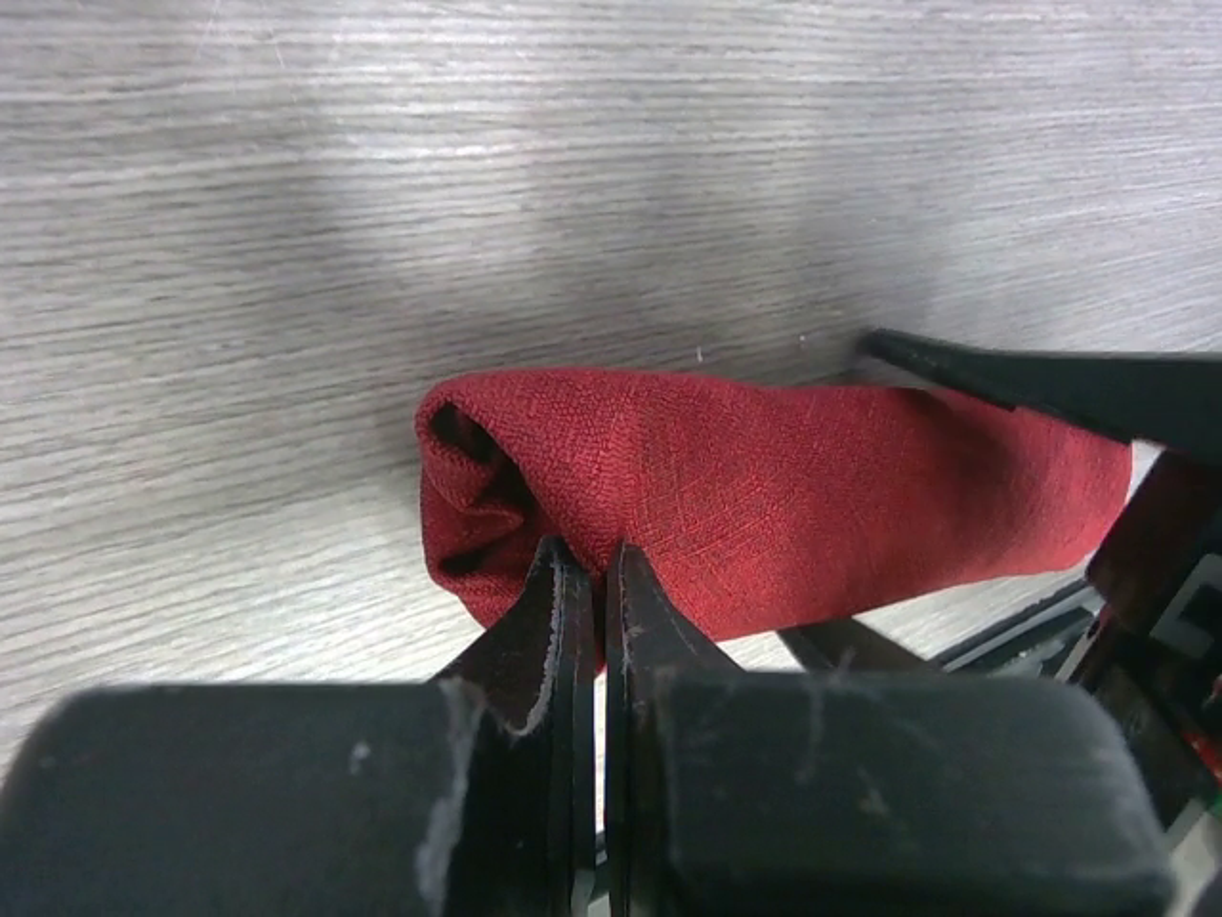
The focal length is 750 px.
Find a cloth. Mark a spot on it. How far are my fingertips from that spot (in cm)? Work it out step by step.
Where the fingertips would meet: at (595, 554), depth ≈ 14.9 cm
Cloth: at (783, 507), depth ≈ 16.6 cm
Forward = object depth − fingertip depth = 16.6 − 14.9 = 1.7 cm
Right of the fingertips ≈ 4.1 cm
Down from the fingertips ≈ -0.8 cm
Total distance = √(forward² + right² + down²) = √(1.7² + 4.1² + (-0.8)²) = 4.5 cm
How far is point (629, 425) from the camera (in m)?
0.143
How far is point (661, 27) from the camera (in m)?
0.143
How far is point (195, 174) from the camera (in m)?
0.115
